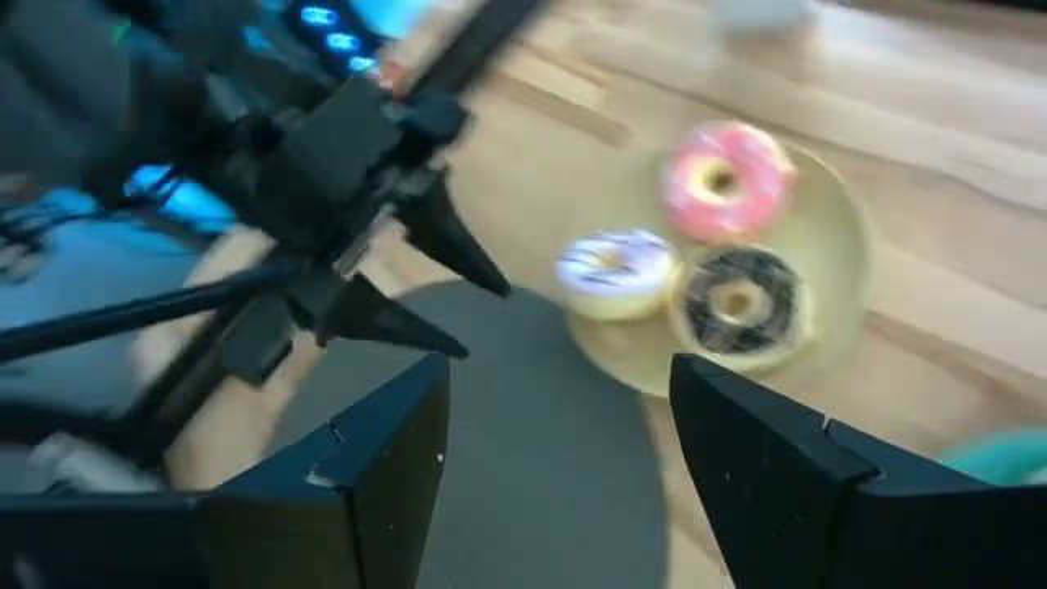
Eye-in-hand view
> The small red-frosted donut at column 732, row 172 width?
79 mm
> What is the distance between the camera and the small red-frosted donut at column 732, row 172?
356 mm
